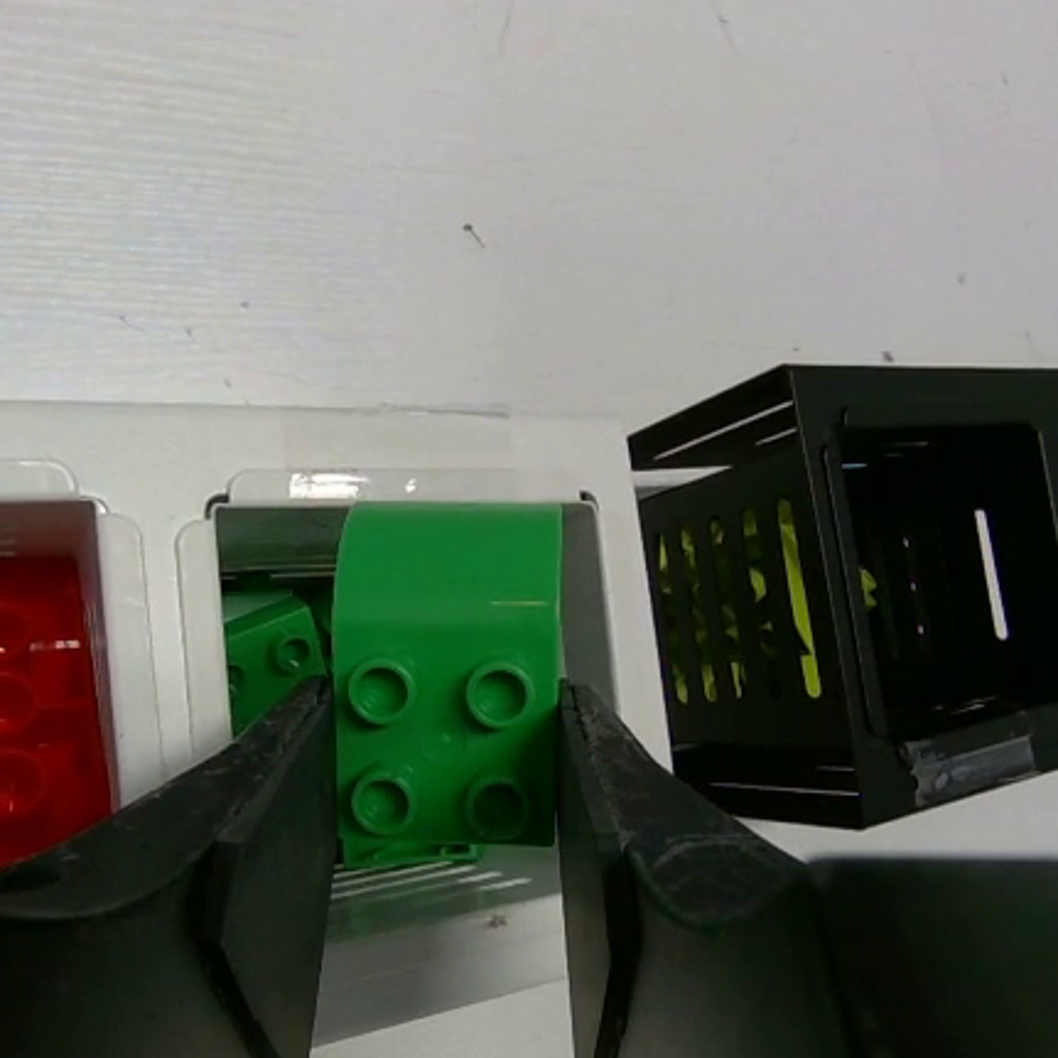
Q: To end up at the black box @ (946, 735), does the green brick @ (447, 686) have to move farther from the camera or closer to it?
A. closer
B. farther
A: B
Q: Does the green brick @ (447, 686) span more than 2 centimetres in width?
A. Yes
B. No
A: A
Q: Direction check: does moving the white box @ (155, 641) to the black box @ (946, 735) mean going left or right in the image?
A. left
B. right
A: B
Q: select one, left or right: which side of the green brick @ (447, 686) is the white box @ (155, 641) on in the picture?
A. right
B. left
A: B
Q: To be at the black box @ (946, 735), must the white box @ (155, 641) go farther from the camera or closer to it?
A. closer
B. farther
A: B
